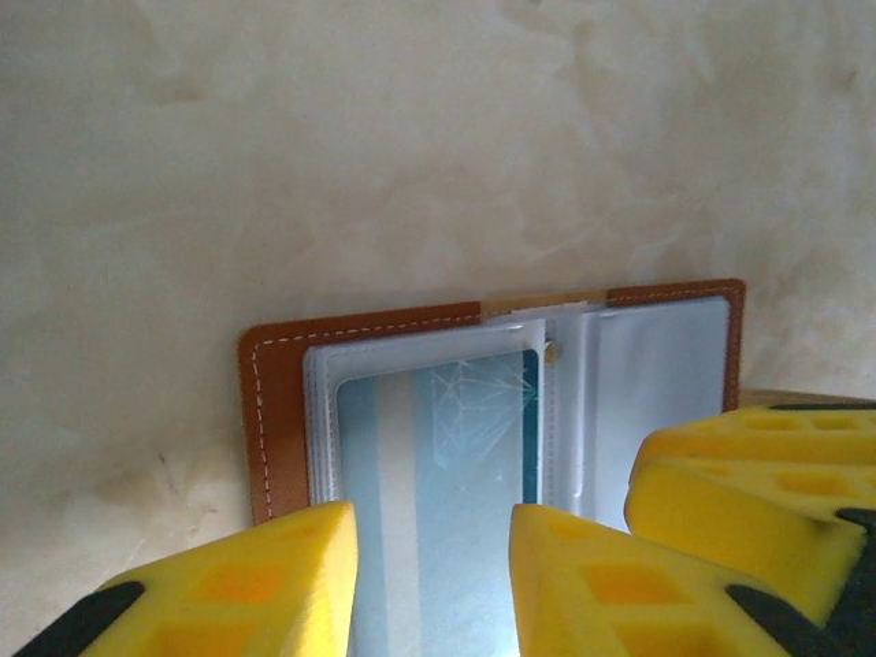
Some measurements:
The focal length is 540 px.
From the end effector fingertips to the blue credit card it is 32 mm.
